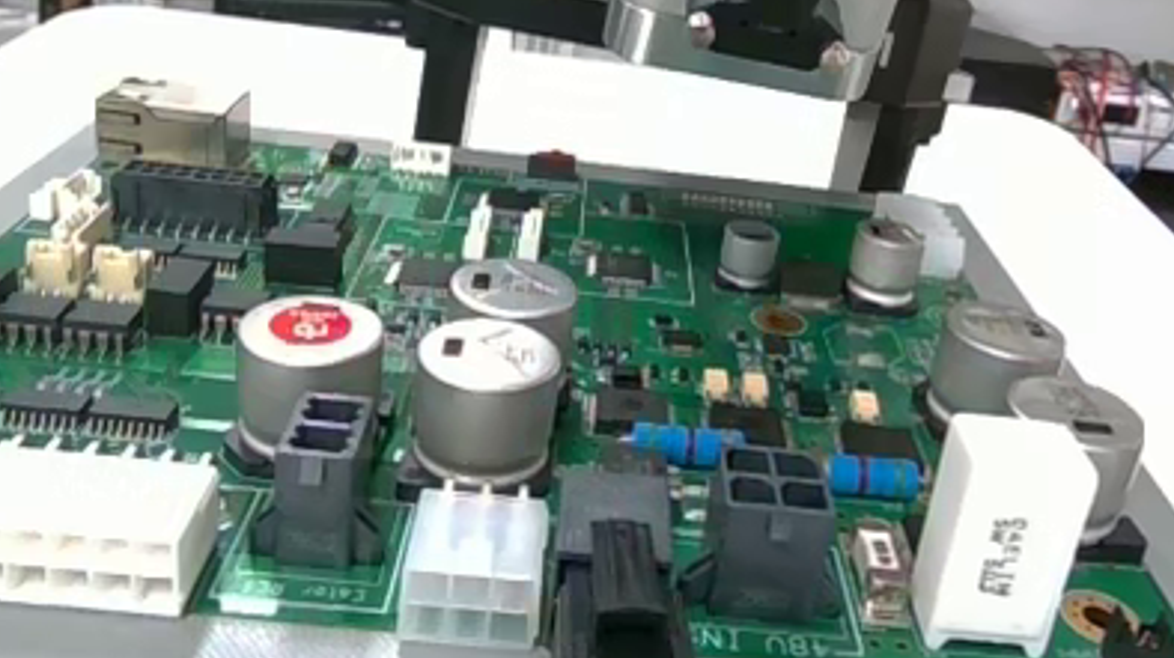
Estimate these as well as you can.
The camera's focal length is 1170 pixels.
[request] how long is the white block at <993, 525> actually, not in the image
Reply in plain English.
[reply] Lengthwise, the white block at <993, 525> comes in at around 1.0 in.
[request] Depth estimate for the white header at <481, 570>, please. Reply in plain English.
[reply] In this image, the depth of the white header at <481, 570> is roughly 4.8 in.
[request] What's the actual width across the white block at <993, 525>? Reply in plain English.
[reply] The span of the white block at <993, 525> from edge to edge is 0.6 in.
